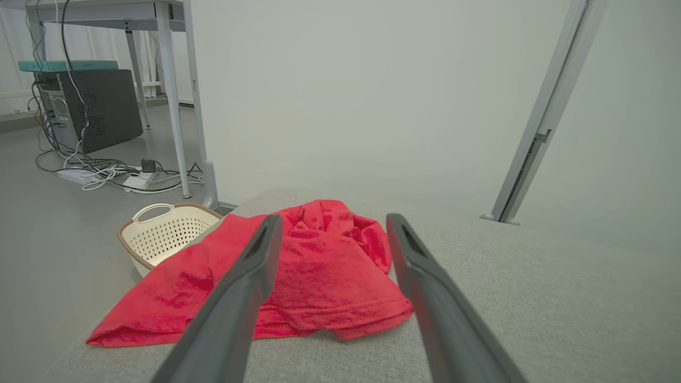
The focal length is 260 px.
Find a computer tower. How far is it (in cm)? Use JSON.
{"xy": [105, 85], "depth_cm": 131.3}
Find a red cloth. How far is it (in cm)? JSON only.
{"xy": [337, 294], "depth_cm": 21.4}
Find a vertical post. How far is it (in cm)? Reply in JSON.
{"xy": [171, 89], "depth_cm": 88.6}
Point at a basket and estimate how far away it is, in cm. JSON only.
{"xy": [155, 237], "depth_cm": 77.1}
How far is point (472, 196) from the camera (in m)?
0.765
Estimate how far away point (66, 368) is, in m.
0.197
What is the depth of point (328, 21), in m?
0.654
